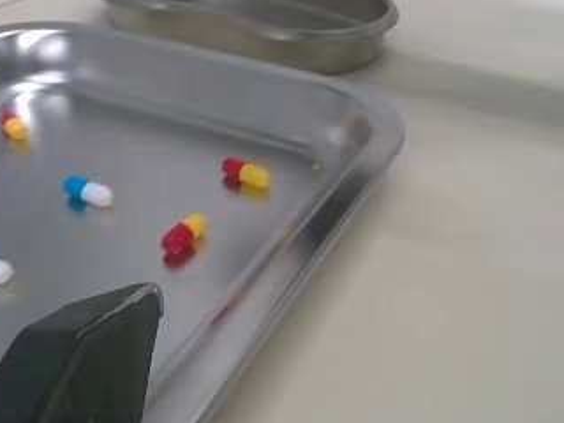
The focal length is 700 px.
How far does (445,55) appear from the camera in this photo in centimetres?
39.4

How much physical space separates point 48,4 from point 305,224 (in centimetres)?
30.3

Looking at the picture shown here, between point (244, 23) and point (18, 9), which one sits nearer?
point (244, 23)

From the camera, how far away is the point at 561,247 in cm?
24.5

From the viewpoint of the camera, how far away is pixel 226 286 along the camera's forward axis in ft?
0.74

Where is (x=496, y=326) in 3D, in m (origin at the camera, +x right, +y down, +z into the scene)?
(0.067, 0.036, 0.210)

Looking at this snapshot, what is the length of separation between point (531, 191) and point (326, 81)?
97 mm

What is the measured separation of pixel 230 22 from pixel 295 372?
215 mm

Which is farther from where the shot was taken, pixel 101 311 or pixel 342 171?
pixel 342 171

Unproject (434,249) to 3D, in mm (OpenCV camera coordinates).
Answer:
(55, 14, 243)

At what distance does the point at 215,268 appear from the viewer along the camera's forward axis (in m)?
0.23

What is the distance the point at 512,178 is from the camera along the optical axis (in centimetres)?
28.4

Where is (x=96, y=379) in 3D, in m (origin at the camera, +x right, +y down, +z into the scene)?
(-0.020, 0.019, 0.078)

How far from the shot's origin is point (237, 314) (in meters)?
0.18

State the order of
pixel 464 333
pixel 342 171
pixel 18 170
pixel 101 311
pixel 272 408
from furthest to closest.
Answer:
pixel 18 170 → pixel 342 171 → pixel 464 333 → pixel 272 408 → pixel 101 311

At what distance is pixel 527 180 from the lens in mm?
283

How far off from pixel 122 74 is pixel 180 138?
5.2 cm

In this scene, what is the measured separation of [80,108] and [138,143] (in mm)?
45

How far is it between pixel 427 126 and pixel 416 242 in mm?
94

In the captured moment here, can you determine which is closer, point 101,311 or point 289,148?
point 101,311

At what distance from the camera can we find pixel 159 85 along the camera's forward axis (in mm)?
325

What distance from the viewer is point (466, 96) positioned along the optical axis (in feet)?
1.15

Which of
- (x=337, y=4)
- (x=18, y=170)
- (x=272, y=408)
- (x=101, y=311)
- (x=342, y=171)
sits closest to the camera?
(x=101, y=311)
